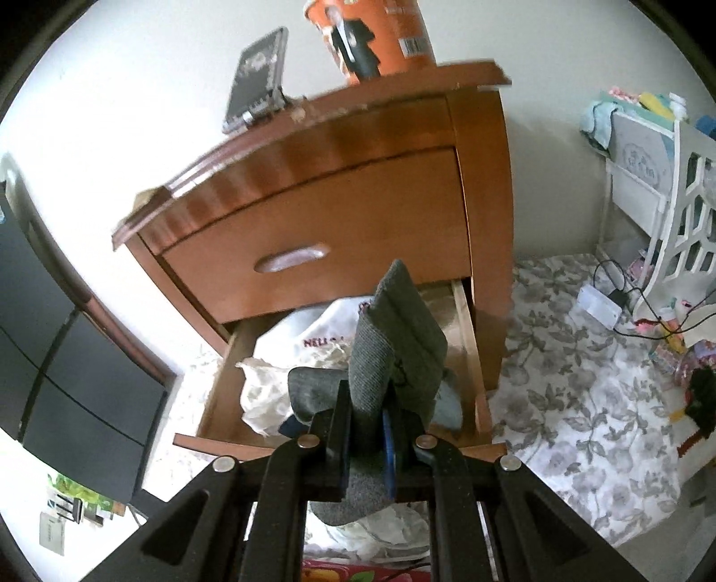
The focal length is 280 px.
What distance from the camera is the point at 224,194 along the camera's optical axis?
0.766 ft

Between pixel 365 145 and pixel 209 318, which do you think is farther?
pixel 209 318

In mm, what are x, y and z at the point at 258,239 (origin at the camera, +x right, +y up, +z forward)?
(-115, 83, 279)

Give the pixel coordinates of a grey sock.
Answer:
(394, 344)

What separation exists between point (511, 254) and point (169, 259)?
42.4cm

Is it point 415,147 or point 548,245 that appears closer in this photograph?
point 415,147

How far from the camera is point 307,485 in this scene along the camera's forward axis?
0.064 meters

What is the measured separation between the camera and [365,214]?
0.250 meters

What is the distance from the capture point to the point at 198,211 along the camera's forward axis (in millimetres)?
248

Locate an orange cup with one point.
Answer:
(381, 35)

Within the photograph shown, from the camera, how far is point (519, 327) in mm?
517

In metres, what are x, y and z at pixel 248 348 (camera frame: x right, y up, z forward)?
(-0.195, -0.056, 0.438)

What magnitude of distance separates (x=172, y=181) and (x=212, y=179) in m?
0.044

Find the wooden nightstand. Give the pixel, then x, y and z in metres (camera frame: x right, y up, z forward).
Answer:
(339, 215), at (-0.023, 0.097, 0.253)

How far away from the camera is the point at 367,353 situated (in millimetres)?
104

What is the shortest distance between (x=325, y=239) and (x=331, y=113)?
5.43 inches

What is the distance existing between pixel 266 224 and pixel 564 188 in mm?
682

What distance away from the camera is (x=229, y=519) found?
0.160ft

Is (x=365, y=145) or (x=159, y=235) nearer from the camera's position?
(x=365, y=145)

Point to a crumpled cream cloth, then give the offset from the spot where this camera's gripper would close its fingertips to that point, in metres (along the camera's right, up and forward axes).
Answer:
[264, 394], offset (-0.122, -0.061, 0.182)

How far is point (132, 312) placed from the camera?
1059 mm
